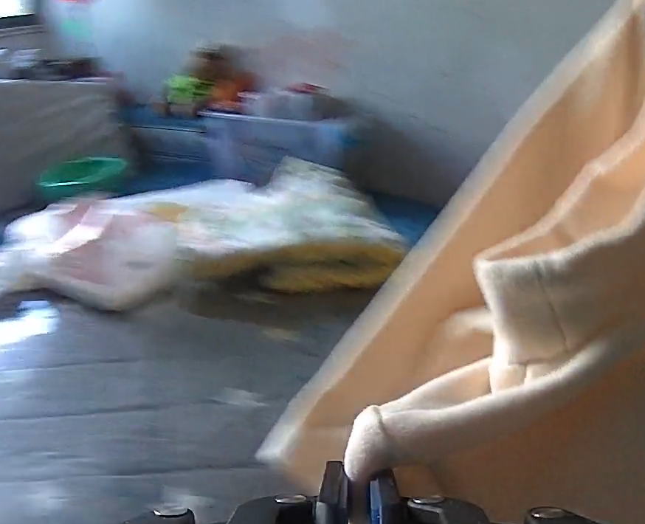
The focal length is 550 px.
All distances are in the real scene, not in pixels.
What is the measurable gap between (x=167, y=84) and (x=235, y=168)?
715mm

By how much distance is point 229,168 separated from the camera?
170.6cm

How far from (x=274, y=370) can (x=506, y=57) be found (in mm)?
1406

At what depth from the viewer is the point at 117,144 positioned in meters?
1.892

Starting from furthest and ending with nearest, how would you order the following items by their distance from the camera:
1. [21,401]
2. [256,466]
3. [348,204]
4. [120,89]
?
1. [120,89]
2. [348,204]
3. [21,401]
4. [256,466]

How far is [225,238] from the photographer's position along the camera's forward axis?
472 mm

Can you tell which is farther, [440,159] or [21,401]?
[440,159]

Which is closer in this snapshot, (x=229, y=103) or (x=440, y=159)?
(x=440, y=159)

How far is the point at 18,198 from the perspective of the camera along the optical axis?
5.295ft

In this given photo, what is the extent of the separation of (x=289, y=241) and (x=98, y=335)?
0.165 m

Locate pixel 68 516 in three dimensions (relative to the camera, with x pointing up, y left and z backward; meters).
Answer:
(-0.115, 0.123, -0.219)

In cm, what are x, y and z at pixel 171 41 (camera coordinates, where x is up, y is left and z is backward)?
(90.4, 61.2, -204.6)

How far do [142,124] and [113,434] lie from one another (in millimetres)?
1872

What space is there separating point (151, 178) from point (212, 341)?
5.186ft

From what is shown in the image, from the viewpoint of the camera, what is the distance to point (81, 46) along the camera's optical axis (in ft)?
7.619

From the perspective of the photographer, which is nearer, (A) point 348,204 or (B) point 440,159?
(A) point 348,204

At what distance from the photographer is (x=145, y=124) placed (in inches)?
76.15

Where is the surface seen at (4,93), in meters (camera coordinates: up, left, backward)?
(0.618, 1.097, -1.610)

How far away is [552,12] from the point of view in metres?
1.334

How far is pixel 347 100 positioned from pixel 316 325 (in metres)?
1.479

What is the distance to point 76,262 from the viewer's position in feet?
1.303

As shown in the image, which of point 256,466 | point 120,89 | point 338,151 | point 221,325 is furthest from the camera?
point 120,89

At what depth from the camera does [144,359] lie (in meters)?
0.342
